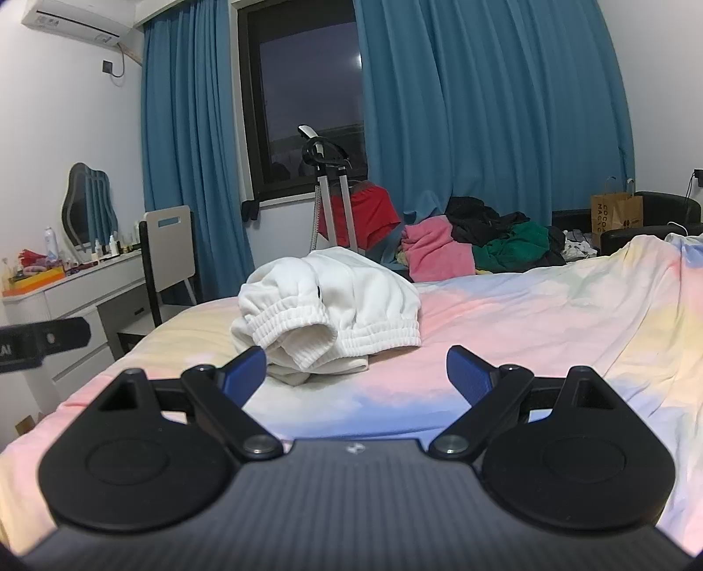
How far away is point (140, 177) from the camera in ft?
6.022

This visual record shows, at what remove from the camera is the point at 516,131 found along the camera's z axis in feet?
5.139

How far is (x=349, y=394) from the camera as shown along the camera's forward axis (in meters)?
0.423

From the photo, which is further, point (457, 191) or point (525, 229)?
point (457, 191)

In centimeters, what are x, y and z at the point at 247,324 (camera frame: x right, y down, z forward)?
(-15.2, 6.6, 43.5)

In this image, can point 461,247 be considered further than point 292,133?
No

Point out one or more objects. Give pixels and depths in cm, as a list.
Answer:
- bed (505, 316): 54.1 cm

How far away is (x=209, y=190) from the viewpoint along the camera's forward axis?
72.45 inches

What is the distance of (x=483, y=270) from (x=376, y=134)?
36.08 inches

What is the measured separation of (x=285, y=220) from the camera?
1.940 m

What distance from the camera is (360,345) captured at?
1.529ft

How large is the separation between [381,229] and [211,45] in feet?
5.487

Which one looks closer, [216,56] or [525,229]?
[525,229]

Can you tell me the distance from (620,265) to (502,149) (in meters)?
1.249

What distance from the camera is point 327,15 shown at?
162.9cm

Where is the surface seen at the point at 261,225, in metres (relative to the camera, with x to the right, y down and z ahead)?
(-0.597, -0.318, 1.974)

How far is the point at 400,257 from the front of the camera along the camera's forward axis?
5.188ft

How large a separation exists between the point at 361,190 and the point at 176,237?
3.038 feet
